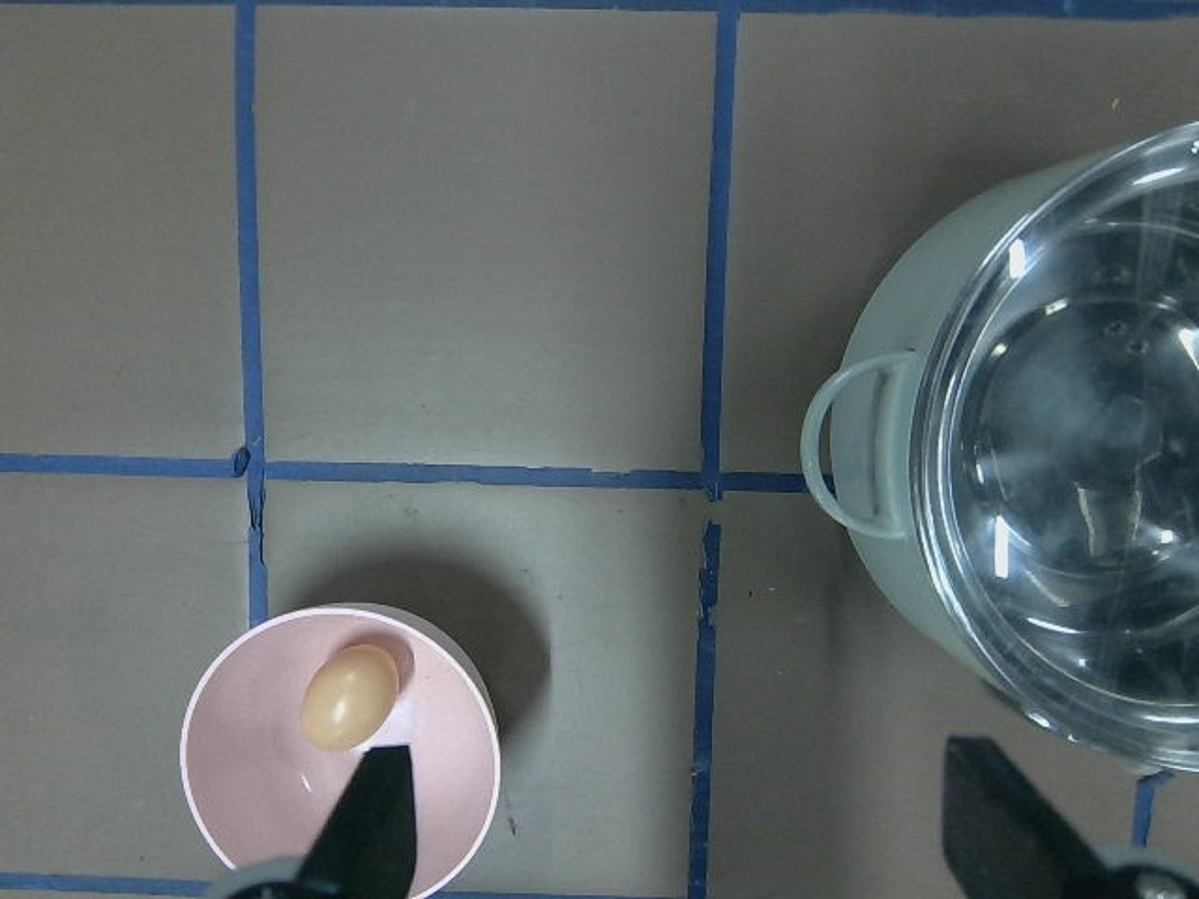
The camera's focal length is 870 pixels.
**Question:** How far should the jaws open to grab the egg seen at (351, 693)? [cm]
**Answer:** 4.1 cm.

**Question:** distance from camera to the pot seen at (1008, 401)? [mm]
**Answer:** 403 mm.

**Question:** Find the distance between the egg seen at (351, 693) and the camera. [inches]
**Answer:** 16.8 in.

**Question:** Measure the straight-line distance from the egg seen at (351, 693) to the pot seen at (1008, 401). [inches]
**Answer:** 13.5 in.

